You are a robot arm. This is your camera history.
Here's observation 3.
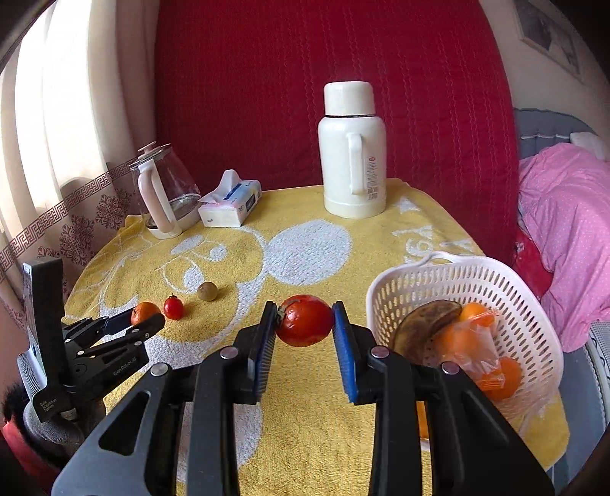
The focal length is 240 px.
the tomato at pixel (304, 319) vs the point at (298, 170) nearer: the tomato at pixel (304, 319)
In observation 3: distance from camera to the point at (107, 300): 12 inches
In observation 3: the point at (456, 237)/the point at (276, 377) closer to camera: the point at (276, 377)
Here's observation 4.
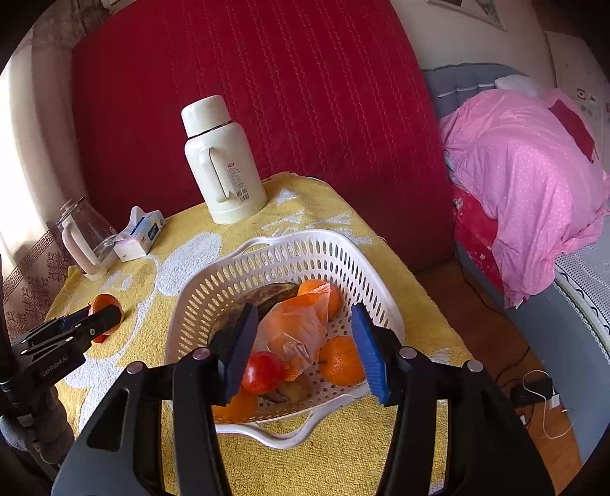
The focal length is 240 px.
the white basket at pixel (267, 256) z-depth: 9 inches
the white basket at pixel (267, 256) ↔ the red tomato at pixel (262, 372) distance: 5 inches
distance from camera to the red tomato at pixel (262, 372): 5 inches
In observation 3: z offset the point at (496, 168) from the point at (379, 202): 12 inches
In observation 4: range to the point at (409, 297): 9 inches
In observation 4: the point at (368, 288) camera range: 7 inches
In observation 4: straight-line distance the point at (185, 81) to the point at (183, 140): 11 inches
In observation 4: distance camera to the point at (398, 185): 37 inches
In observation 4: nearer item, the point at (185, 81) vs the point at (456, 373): the point at (456, 373)
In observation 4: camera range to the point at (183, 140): 32 inches
